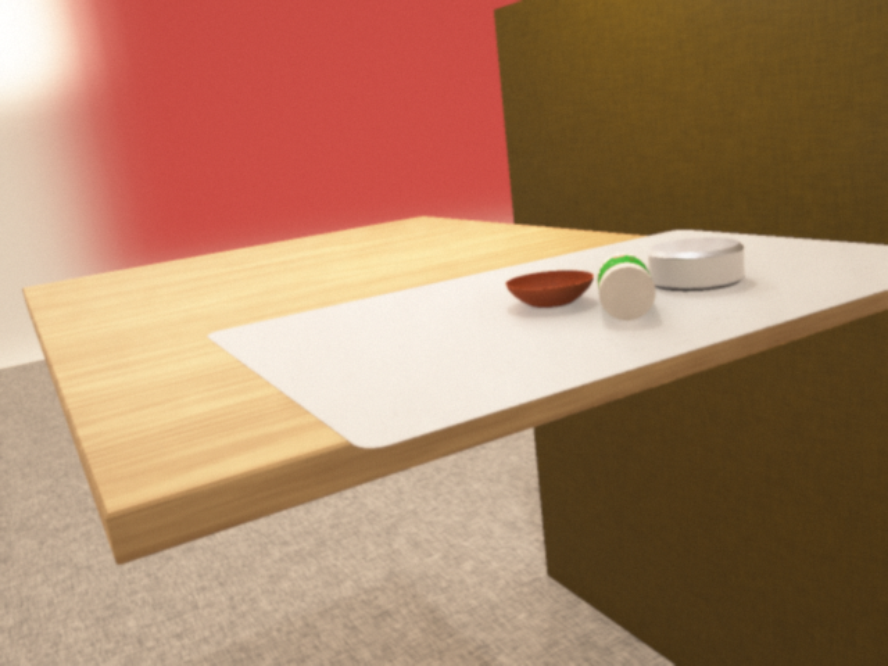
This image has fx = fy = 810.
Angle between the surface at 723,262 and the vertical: 0 deg
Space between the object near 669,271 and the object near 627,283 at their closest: 18 millimetres
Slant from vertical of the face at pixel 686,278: 0 deg
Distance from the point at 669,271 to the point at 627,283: 98 millimetres
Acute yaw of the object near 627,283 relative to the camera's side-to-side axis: 81 deg
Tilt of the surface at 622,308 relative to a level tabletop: 90 deg
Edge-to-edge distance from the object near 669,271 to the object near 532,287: 55 millimetres
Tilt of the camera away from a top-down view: 76 deg
